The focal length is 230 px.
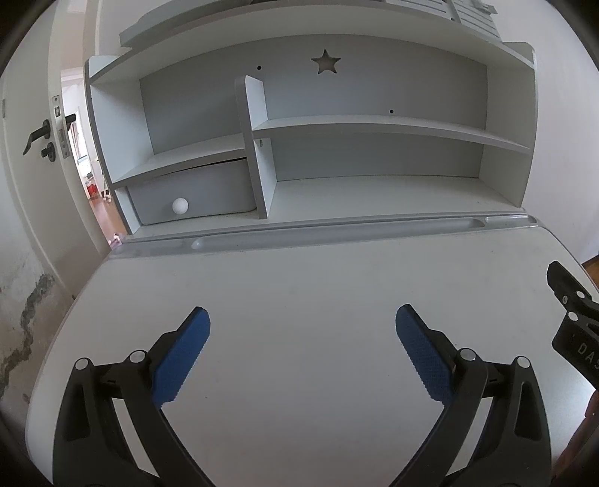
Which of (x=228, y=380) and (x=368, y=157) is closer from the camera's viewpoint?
(x=228, y=380)

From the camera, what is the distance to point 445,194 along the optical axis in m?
0.352

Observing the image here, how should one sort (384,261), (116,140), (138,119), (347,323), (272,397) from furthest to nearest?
1. (138,119)
2. (116,140)
3. (384,261)
4. (347,323)
5. (272,397)

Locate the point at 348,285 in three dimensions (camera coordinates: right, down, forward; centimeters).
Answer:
(4.6, 3.9, 21.1)

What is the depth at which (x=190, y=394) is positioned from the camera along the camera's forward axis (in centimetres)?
13.2

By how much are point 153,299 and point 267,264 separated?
0.138m

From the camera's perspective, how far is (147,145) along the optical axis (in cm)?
36.3

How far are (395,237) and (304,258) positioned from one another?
114 mm

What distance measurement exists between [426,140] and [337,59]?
0.767ft

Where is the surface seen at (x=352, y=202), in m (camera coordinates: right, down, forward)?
(0.082, -0.064, 0.345)

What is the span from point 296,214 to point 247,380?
236 mm

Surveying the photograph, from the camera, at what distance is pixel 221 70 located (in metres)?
0.309

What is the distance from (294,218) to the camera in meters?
0.318

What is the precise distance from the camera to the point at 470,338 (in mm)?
141

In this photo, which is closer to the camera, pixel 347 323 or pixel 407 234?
pixel 347 323

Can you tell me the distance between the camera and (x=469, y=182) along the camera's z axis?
0.395 meters

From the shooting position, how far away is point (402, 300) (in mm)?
189

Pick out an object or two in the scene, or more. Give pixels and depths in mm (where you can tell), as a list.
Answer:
- pen groove (337, 232): 284 mm
- open door (40, 138)
